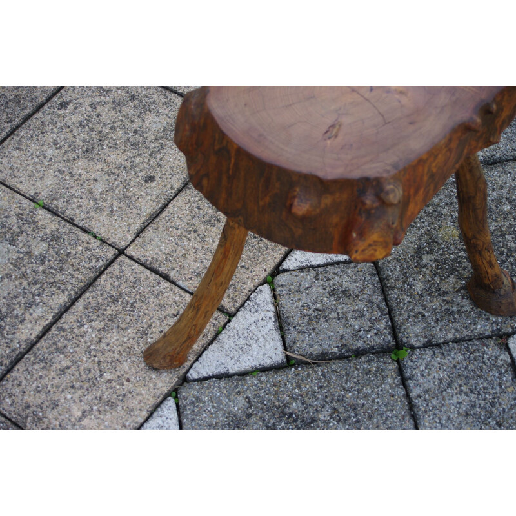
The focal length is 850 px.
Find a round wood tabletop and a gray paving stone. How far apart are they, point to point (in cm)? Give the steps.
Round wood tabletop: pixel (344, 124), depth ≈ 61.1 cm
Gray paving stone: pixel (302, 398), depth ≈ 79.2 cm
Offset across the image ≈ 22.8 cm
Depth offset = 79.2 - 61.1 = 18.1 cm
Distance = √(offset across the image² + depth offset²) = √(22.8² + 18.1²) = 29.1 cm
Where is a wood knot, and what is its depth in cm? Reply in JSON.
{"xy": [303, 203], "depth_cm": 59.1}
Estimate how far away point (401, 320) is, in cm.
82.8
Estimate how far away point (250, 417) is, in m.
0.78
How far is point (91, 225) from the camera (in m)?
0.89
